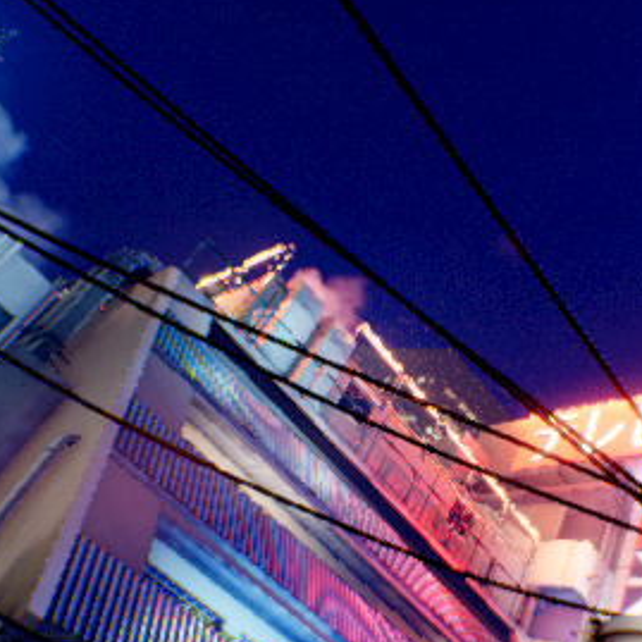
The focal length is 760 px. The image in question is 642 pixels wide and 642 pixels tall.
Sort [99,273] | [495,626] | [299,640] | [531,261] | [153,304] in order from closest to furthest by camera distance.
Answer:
1. [531,261]
2. [299,640]
3. [153,304]
4. [99,273]
5. [495,626]

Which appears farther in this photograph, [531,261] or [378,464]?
[378,464]

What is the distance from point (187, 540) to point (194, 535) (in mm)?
939

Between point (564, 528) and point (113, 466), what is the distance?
26.4 metres

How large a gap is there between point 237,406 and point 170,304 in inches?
108

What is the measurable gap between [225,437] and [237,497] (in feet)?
8.60

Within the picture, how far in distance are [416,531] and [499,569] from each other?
5.77 metres

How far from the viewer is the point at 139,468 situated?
13.1 metres

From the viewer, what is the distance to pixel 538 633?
97.8ft

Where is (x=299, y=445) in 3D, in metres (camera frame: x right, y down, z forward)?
(-0.45, 3.19, 19.13)

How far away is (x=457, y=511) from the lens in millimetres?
25668

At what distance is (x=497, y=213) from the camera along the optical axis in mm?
3461

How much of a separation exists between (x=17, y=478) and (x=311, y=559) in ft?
19.0

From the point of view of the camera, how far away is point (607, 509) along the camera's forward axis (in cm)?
3260

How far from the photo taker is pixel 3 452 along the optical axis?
15.1 metres

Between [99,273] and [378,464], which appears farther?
[378,464]

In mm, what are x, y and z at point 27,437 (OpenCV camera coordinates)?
(-5465, 2377, 15499)

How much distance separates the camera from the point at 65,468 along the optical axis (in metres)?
12.7

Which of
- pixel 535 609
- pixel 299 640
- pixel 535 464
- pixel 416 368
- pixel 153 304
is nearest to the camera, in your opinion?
pixel 299 640

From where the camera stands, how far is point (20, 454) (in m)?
15.2

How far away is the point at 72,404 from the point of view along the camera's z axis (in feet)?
51.1

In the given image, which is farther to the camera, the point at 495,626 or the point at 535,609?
the point at 535,609

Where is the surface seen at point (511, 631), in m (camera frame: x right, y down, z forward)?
(6.66, 10.88, 24.71)
